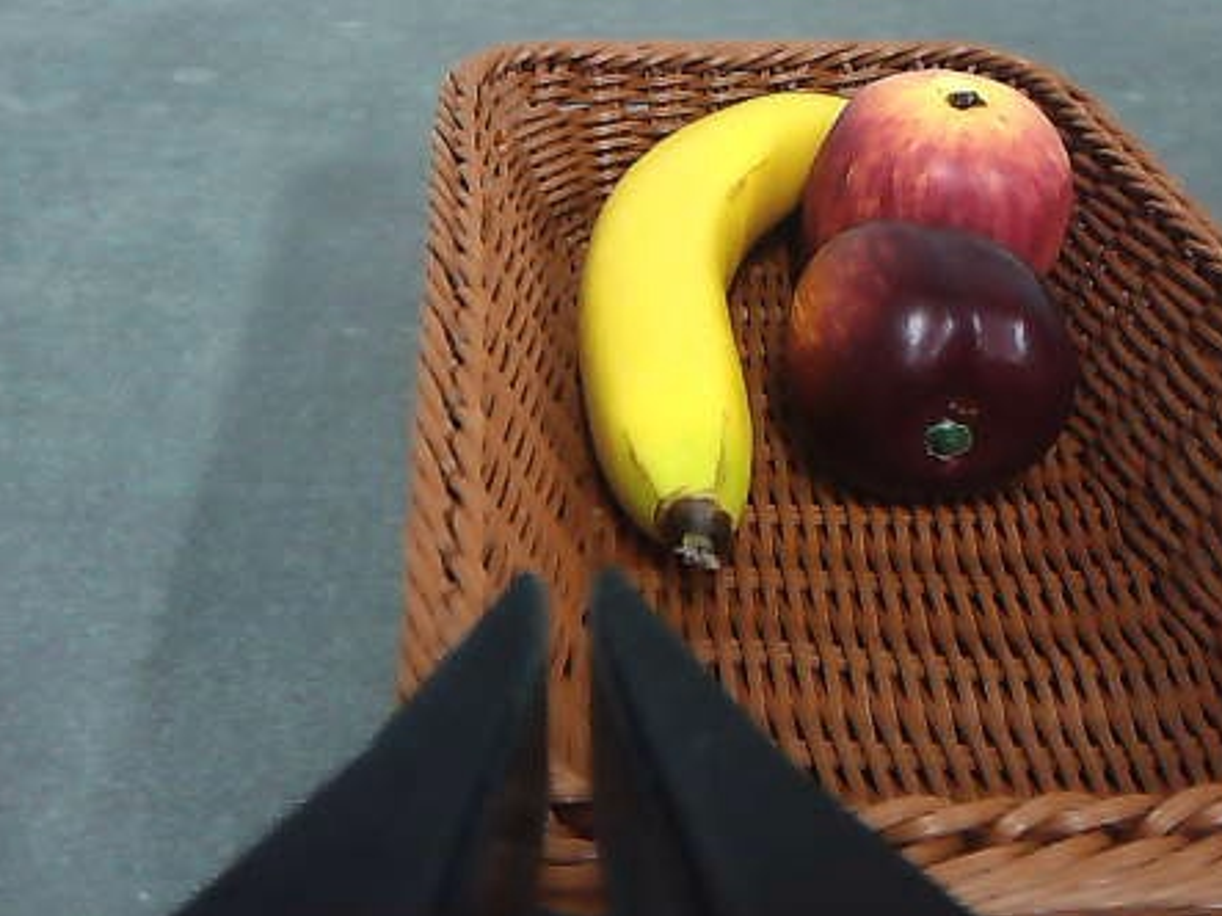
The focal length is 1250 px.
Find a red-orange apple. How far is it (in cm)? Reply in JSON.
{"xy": [942, 158], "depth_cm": 31.7}
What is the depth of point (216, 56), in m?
0.54
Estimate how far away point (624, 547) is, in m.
0.28
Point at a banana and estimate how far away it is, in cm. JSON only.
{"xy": [674, 321], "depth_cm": 29.2}
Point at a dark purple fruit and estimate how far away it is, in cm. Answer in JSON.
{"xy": [928, 351], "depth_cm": 26.9}
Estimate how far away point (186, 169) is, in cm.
44.8
